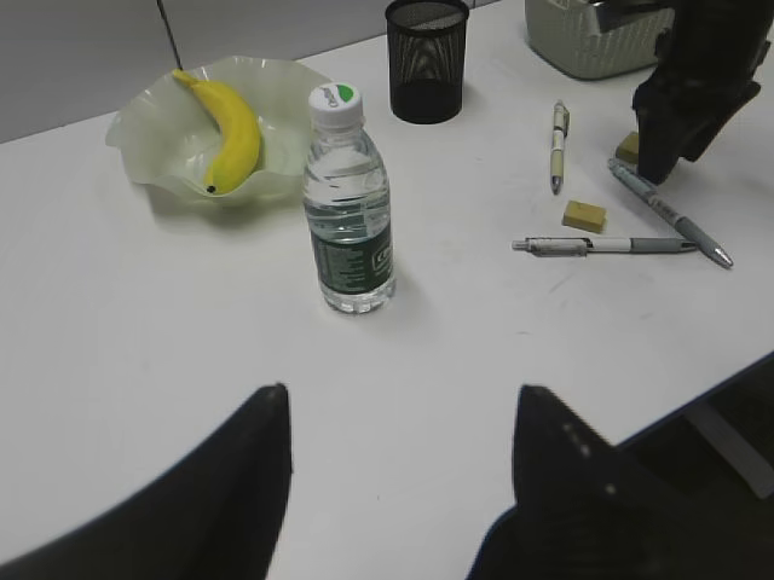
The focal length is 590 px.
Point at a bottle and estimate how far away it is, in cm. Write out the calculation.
Position in the image: (345, 175)
Edges: (303, 201), (388, 195)
Span in the image = sqrt((388 - 303)^2 + (201 - 195)^2) = 85 px
Physical span: about 5.5 cm
Depth = focal length * physical span / span in the image = 590 * 5.5 / 85 = 38.2 cm
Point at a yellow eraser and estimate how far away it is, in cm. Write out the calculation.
Position in the image: (584, 216)
Edges: (565, 212), (605, 221)
Span in the image = sqrt((605 - 565)^2 + (221 - 212)^2) = 41 px
Physical span: about 3.3 cm
Depth = focal length * physical span / span in the image = 590 * 3.3 / 41 = 47.5 cm
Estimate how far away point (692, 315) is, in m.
0.44
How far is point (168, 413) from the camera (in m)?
0.40
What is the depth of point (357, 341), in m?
0.44
